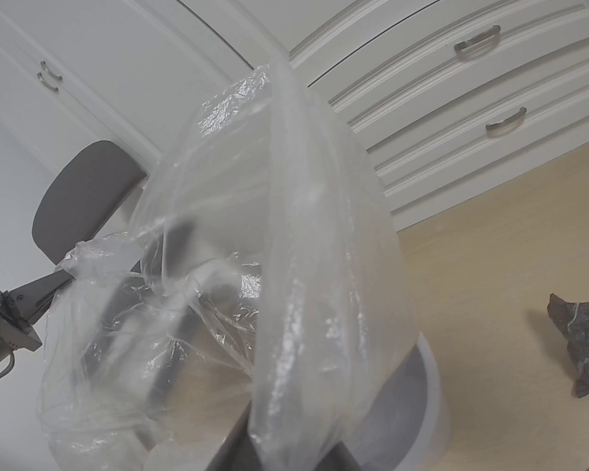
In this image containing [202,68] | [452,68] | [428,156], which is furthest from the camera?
[428,156]

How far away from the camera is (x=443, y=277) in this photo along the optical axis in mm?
479

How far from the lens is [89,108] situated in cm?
51.6

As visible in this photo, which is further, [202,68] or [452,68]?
[202,68]

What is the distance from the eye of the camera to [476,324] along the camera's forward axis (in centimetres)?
36.3

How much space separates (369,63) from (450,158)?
28.1 centimetres

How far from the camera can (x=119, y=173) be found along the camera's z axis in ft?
1.889

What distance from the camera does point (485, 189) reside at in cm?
53.8

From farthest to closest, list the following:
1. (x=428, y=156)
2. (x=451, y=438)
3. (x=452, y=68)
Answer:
(x=428, y=156) → (x=452, y=68) → (x=451, y=438)

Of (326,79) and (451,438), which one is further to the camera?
(326,79)

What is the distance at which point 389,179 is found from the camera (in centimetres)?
57.1

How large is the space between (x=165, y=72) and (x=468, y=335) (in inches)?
32.56

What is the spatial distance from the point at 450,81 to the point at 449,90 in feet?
0.063

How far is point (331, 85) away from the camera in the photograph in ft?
1.477

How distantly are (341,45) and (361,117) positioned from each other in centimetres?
15.1

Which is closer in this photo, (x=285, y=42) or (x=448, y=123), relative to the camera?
(x=285, y=42)

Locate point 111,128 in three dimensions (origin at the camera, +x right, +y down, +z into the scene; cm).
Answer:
(-51.3, -32.4, 55.8)

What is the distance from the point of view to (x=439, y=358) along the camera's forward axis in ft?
1.201

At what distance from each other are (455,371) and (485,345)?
69 millimetres

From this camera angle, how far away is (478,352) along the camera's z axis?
327 millimetres

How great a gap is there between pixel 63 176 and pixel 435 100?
0.947 m

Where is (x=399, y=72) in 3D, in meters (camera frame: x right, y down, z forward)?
(0.204, -0.317, 0.407)

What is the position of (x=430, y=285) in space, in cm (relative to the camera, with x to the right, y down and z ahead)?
(30.2, 10.4, 48.8)
